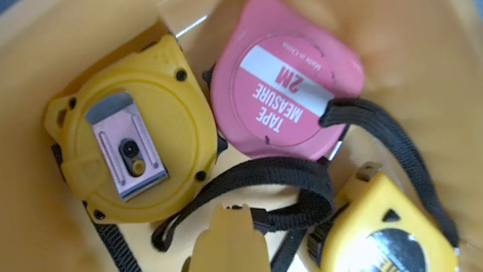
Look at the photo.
How wide must the gripper open to fit around the pink tape measure at (284, 67)?
Answer:
4.6 cm
